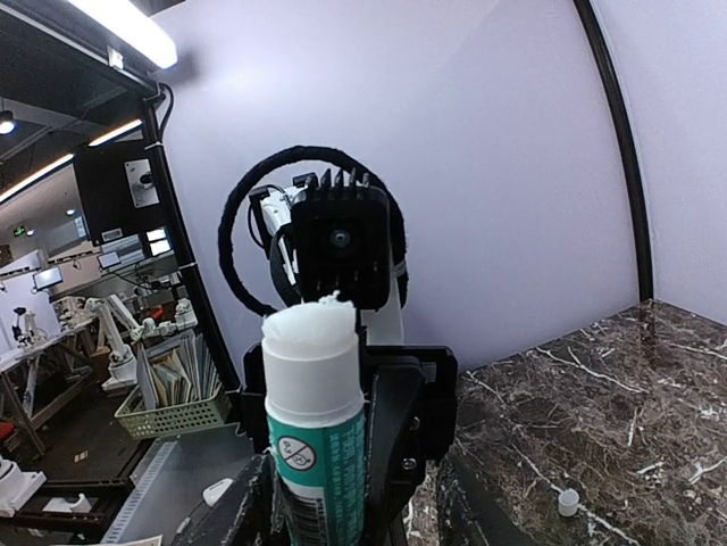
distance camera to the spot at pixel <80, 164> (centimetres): 66.4
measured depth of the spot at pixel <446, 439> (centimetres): 17.1
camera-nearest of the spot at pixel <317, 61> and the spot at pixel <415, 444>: spot at pixel <415, 444>
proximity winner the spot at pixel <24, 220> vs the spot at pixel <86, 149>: spot at pixel <86, 149>
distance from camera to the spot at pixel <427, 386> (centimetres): 17.8
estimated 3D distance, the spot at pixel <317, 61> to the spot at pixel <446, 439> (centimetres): 72.0
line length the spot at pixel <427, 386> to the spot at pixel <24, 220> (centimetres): 564.1
